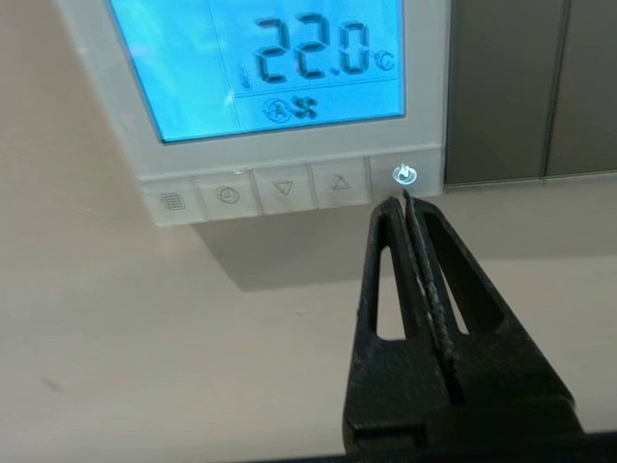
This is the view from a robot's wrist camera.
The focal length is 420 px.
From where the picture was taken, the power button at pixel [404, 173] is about 11.2 cm away.
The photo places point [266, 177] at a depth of 11.6 cm.
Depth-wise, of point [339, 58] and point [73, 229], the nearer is point [339, 58].
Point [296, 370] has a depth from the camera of 18.7 cm.
